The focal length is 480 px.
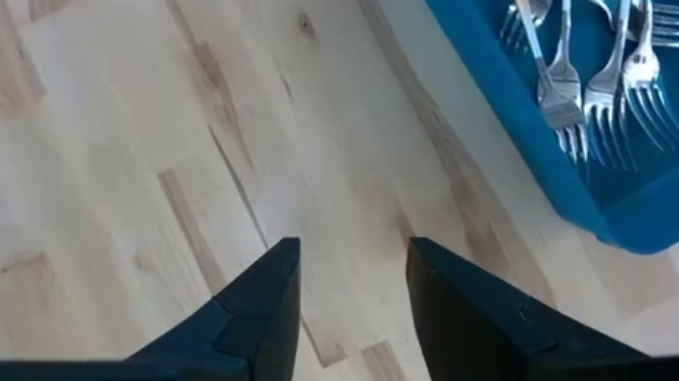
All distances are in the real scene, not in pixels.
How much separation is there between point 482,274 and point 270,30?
25.4cm

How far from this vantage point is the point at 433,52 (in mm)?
301

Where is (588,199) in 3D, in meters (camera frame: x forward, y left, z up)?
(0.233, -0.118, -0.004)

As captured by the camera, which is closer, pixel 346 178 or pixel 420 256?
pixel 420 256

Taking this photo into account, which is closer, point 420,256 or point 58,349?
point 420,256

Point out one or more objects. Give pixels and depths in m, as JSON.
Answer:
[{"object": "blue bin", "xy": [676, 199], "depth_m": 0.263}]

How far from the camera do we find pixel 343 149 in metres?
0.301

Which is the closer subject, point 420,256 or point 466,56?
point 420,256

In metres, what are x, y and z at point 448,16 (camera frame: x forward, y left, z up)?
(0.280, -0.063, 0.101)

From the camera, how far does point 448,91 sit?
0.300 m

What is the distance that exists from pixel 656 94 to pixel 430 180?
145mm

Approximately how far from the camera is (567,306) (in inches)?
11.69

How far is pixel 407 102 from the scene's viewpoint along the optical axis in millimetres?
301

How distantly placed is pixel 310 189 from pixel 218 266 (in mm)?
76

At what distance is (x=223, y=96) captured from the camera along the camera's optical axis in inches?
11.92

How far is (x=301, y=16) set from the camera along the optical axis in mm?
303

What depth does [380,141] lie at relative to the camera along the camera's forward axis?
0.986ft

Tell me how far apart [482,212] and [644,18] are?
0.151 metres
